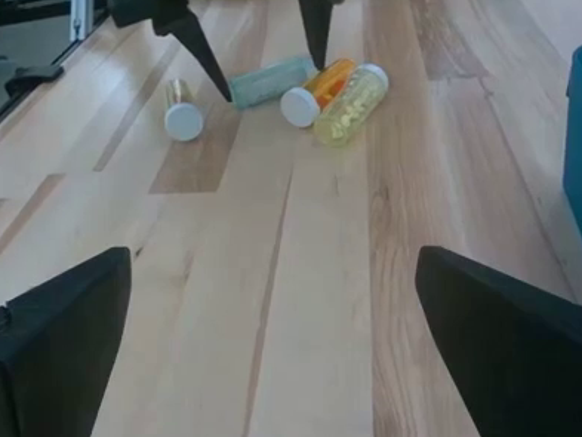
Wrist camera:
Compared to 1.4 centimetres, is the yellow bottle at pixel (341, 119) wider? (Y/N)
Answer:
Y
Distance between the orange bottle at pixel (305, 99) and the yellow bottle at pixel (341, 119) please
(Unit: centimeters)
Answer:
2.6 centimetres
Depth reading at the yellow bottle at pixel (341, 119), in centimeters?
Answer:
30.7 centimetres
